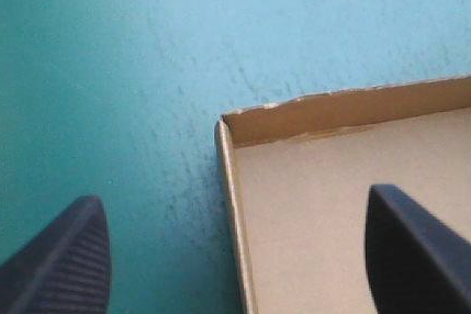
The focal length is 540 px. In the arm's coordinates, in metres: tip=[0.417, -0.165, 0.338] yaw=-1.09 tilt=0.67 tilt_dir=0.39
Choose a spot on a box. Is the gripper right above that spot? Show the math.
Box: pixel (411, 179)
Where the gripper would land: (209, 247)
Gap right in the image ≈ 0.139 m
Gap up in the image ≈ 0.042 m
Image right, in the arm's axes = (cos(yaw), sin(yaw)) = (cos(-1.09), sin(-1.09)) = (0.462, -0.887)
Image up, in the arm's axes = (-sin(yaw), cos(yaw)) = (0.887, 0.462)
Move = gap right × image right + gap up × image up = 0.139 × (0.462, -0.887) + 0.042 × (0.887, 0.462) = (0.101, -0.104) m
Goal = tip + move = (0.417, -0.165) + (0.101, -0.104) = (0.518, -0.269) m
Distance to move = √(0.101² + (-0.104)²) = 0.145 m
Lined up (within 0.02 m)? 0.145 ≥ 0.02, so no
